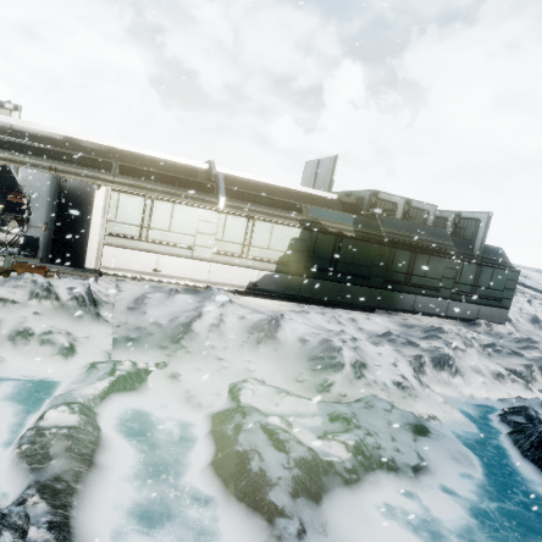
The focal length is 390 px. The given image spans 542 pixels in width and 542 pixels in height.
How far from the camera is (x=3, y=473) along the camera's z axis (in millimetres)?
4405

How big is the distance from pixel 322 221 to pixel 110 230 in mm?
7978

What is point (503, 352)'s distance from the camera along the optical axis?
14.8 metres

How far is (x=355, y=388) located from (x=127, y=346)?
5298mm

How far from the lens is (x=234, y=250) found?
1377 cm

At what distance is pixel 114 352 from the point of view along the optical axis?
826 centimetres

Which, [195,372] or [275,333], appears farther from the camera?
[275,333]

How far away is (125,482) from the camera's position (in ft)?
16.0

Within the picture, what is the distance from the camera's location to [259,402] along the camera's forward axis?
24.9 feet

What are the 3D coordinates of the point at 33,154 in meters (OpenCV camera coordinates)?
(-9.62, -4.71, 14.87)

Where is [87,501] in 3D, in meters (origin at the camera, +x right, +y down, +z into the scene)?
(-2.11, 2.64, 4.22)

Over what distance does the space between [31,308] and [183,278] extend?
18.3 feet

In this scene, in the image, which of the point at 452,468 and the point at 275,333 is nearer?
the point at 452,468

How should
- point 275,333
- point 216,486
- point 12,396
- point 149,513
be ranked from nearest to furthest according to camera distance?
1. point 149,513
2. point 216,486
3. point 12,396
4. point 275,333

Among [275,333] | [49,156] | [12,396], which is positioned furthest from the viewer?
[49,156]

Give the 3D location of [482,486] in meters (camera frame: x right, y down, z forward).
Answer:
(3.55, 3.67, 7.05)

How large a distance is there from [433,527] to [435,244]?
12571mm

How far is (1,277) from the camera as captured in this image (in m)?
9.84

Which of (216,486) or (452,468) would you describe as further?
(452,468)

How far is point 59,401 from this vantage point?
19.3 feet

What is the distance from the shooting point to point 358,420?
748 cm

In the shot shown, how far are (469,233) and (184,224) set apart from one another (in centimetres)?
1345

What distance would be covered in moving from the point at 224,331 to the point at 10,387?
16.0ft
